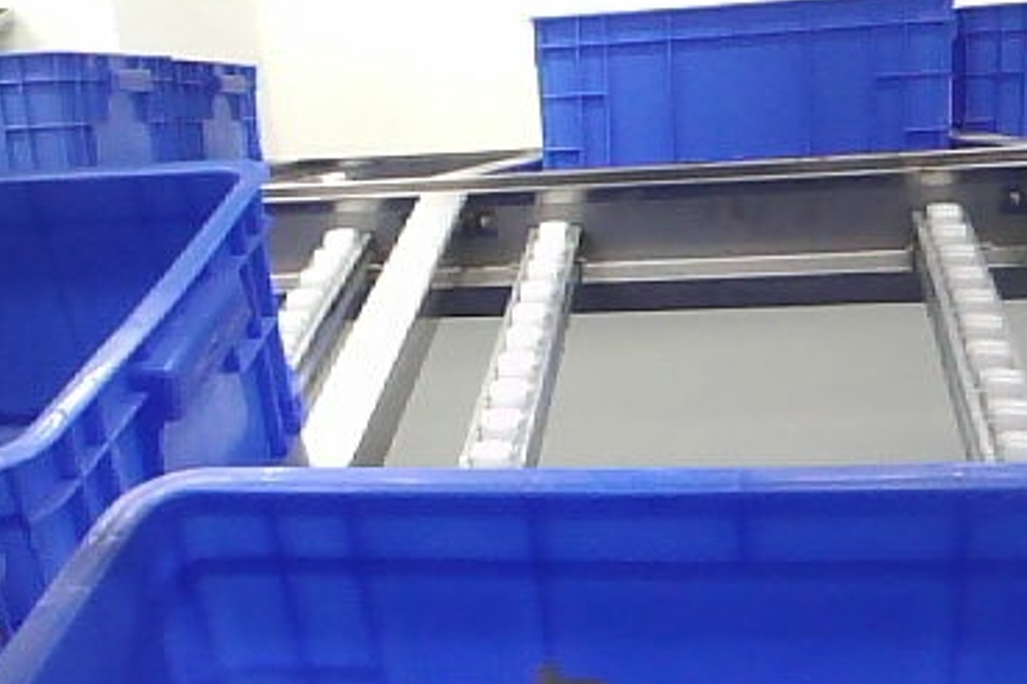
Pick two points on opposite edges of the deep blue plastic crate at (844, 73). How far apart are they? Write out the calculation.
Physical size ≈ 42.5 cm
Opposite edges: (541, 91), (950, 68)
Size in pixels = √((950 - 541)² + (91 - 68)²) = 410 px
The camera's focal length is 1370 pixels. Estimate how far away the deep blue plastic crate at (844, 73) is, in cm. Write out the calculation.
Distance = focal length · physical size / size in pixels = 1370 · 42.5 / 410 = 142.0 cm
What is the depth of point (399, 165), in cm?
138.9
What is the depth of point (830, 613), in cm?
46.4
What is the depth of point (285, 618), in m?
0.50
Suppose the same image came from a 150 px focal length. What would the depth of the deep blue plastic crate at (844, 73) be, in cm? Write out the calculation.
Distance = focal length · physical size / size in pixels = 150 · 42.5 / 410 = 15.5 cm
